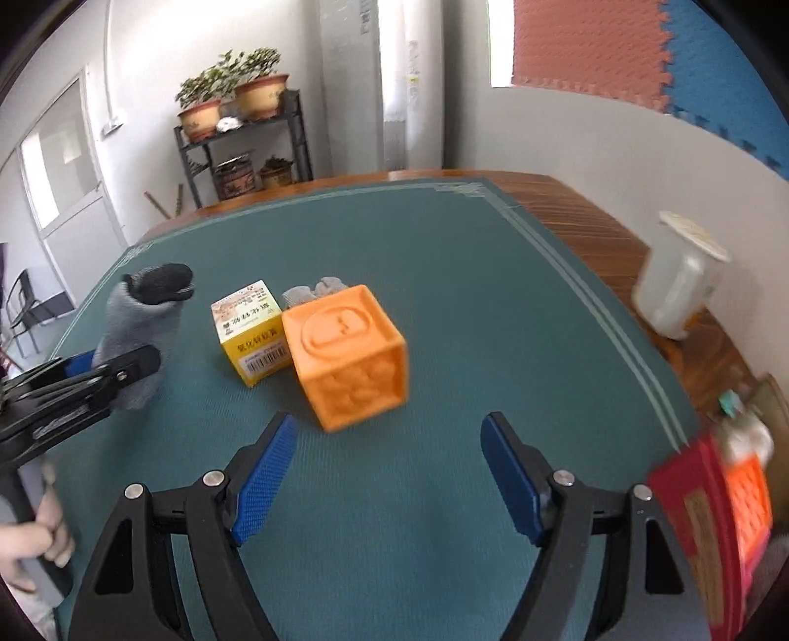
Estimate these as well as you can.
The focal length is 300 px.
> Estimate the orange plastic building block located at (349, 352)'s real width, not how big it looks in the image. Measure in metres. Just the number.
0.052
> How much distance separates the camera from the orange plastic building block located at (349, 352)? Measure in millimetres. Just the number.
142
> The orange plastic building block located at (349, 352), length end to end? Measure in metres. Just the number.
0.074
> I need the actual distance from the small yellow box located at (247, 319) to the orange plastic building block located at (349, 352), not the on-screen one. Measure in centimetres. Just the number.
8.0
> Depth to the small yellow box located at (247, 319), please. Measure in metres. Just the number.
0.177
